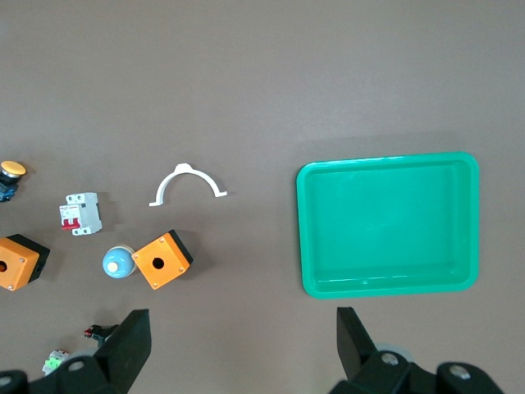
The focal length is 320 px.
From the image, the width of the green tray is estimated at 33.0 centimeters.
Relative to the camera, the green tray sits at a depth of 61.2 centimeters.
